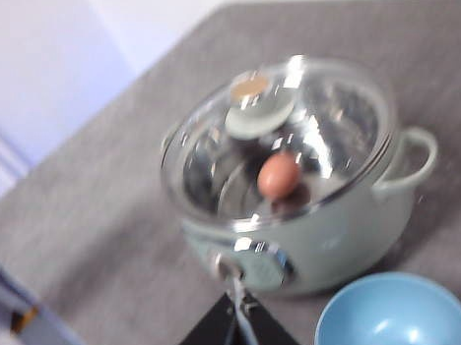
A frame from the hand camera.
Could a parallel gripper set to 3.2 inches close around the brown egg? Write 1 for yes and 0 for no.
1
how far the lid @ column 321, row 112 from the brown egg @ column 280, row 174
I need it in inches.
3.5 inches
I want to know how far the brown egg is from the camera. I need it in inches.
18.6 inches
Compute the depth of the lid in camera coordinates. I need it in inches.
19.5 inches
